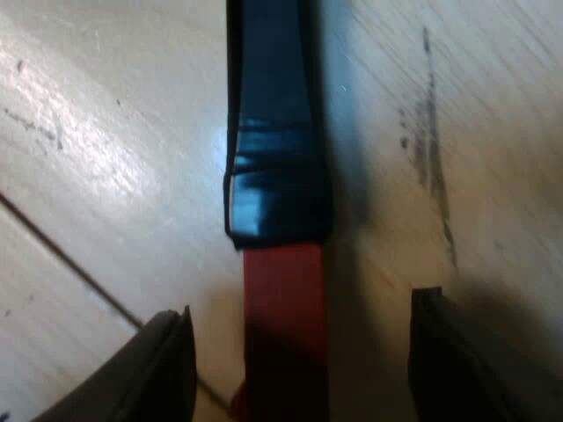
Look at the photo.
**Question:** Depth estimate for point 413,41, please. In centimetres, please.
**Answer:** 14.6 centimetres

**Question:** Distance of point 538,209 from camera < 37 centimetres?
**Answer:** Yes

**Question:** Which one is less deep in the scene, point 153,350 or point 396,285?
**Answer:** Point 153,350

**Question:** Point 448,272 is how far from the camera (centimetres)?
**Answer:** 15.2 centimetres

